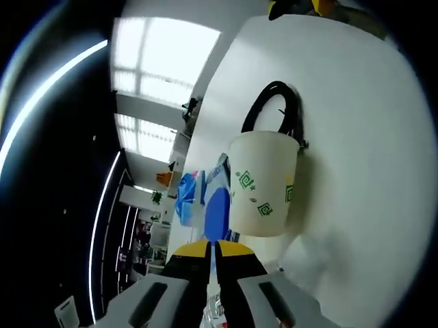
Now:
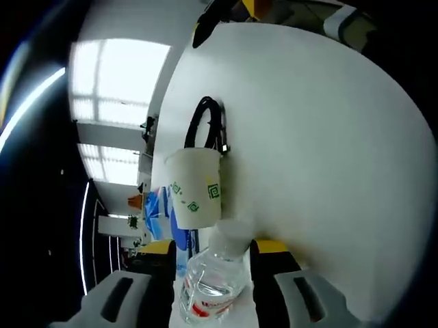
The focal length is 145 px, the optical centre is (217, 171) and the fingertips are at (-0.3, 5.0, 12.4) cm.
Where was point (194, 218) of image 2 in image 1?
[258, 222]
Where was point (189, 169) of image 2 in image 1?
[265, 159]
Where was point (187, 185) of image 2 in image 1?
[260, 179]
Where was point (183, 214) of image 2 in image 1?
[245, 214]
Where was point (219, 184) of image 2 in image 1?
[294, 186]
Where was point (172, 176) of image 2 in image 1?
[240, 164]
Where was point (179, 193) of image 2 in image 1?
[250, 188]
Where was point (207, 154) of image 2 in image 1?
[290, 146]
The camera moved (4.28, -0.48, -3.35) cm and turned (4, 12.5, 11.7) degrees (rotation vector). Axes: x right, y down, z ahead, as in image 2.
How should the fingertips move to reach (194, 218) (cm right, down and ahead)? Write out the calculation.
Match in image 1: (258, 222)
Lens distortion: too large to triangulate
Estimated depth ≈ 14.6 cm
Right of the camera ≈ -2.4 cm
Down from the camera ≈ 4.9 cm
Offset = (right, down, depth) - fingertips = (-2.4, 4.9, 14.6) - (-0.3, 5.0, 12.4) = (-2.1, -0.1, 2.2) cm
Would closing now pinch that exact spot? no
